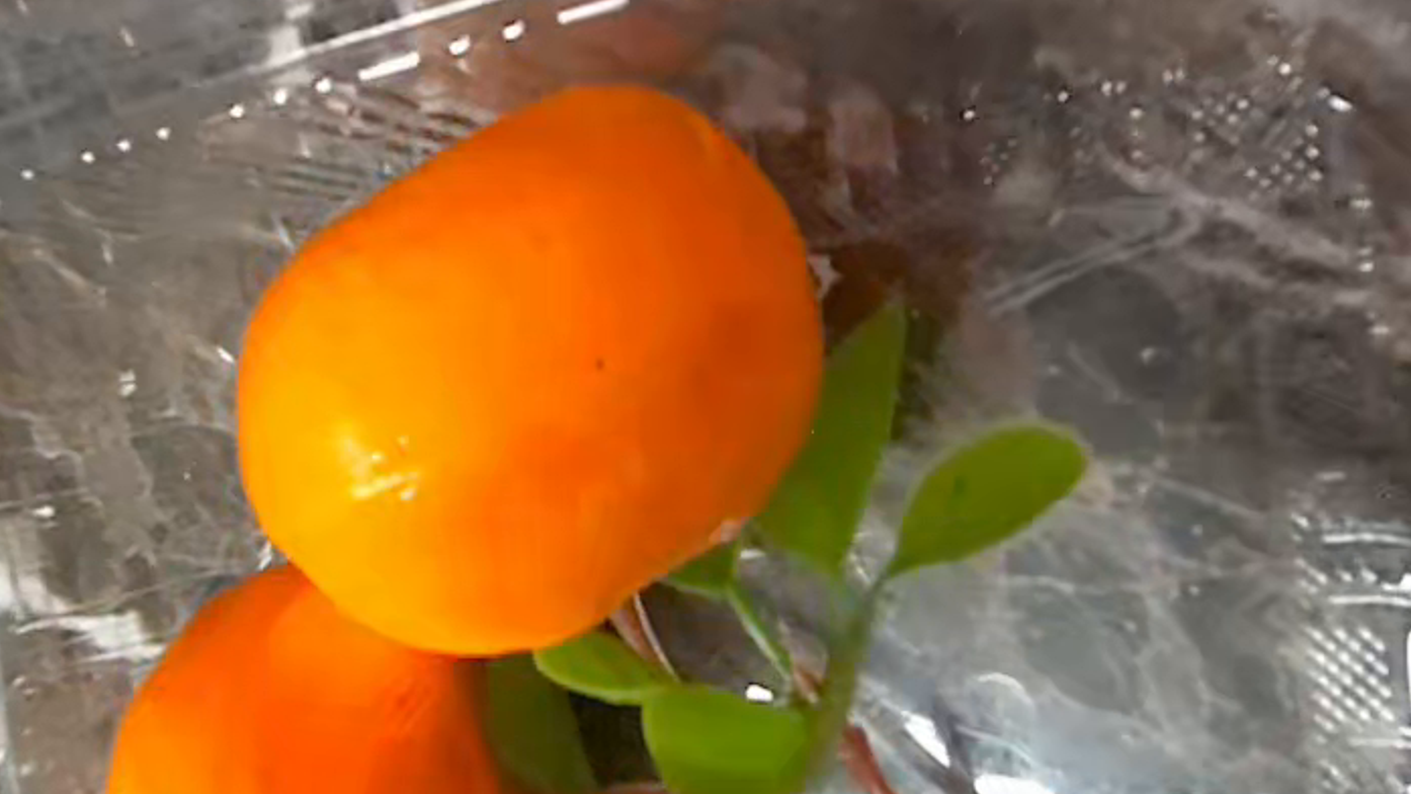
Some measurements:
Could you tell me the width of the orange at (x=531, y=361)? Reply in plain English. Around 2.2 inches across.
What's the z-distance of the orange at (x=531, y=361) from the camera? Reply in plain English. The camera is 4.6 inches from the orange at (x=531, y=361).
